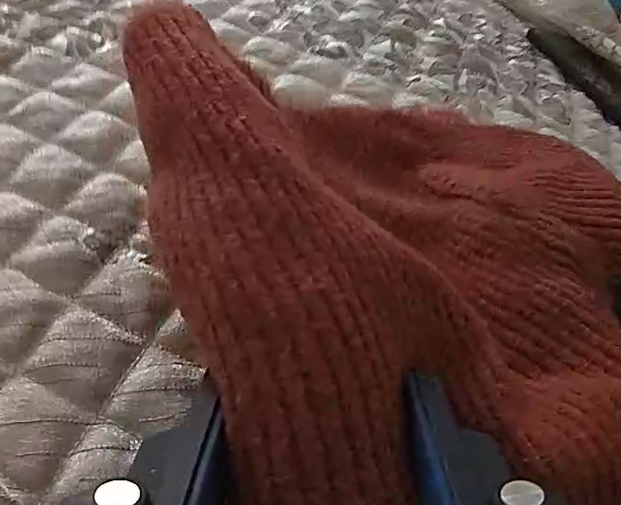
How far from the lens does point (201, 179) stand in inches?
4.90

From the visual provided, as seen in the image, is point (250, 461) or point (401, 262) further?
point (401, 262)

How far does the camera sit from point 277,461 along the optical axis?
0.10m

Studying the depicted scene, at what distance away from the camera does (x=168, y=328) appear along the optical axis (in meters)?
0.18

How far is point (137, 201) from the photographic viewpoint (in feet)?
0.69

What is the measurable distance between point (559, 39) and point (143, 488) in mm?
485

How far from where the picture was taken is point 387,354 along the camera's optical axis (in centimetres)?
11.2

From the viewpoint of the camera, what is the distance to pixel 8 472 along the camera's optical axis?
0.13 meters

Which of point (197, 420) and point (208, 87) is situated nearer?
point (197, 420)

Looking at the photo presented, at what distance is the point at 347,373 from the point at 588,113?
1.130 ft

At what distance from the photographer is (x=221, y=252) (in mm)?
113

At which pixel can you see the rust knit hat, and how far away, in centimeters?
[381, 261], 12.1 centimeters

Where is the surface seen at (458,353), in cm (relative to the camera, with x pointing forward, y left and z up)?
(12.4, -3.3, -2.2)

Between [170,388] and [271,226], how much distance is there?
0.238ft

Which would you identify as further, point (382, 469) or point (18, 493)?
point (18, 493)

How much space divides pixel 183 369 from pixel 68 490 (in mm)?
51

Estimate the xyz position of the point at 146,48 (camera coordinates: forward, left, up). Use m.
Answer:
(0.148, 0.045, 0.055)

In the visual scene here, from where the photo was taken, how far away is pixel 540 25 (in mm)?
459
